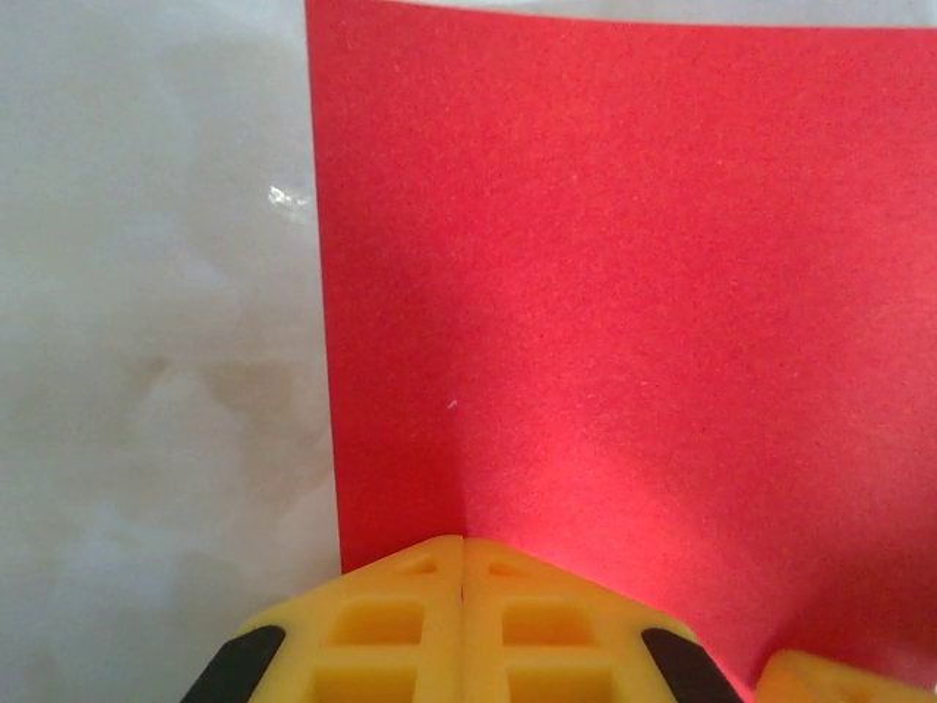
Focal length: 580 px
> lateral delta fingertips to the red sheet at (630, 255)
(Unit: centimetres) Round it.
Right: 2 centimetres.
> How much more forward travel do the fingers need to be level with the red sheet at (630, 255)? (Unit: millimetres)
7 millimetres.
